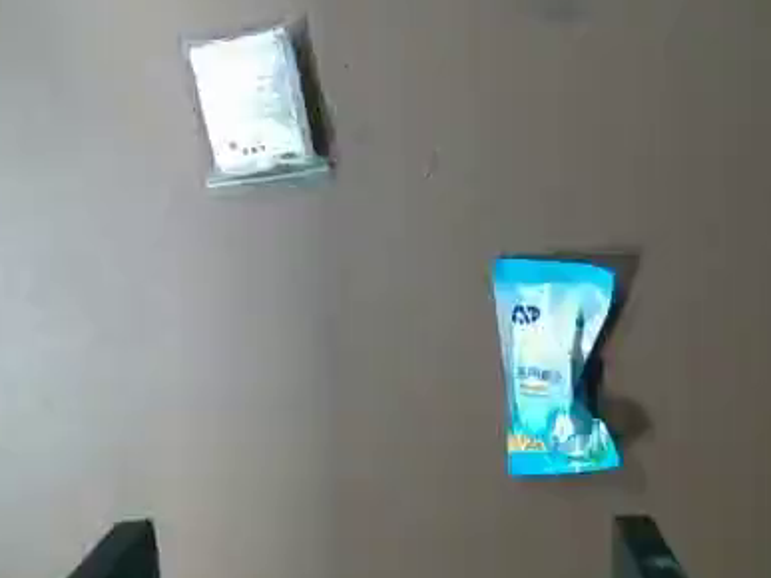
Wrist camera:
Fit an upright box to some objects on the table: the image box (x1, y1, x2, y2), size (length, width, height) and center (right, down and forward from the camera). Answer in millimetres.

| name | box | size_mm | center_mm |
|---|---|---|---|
| blue toothpaste packet | [492, 257, 622, 476] | [167, 86, 29] | [130, 62, 591] |

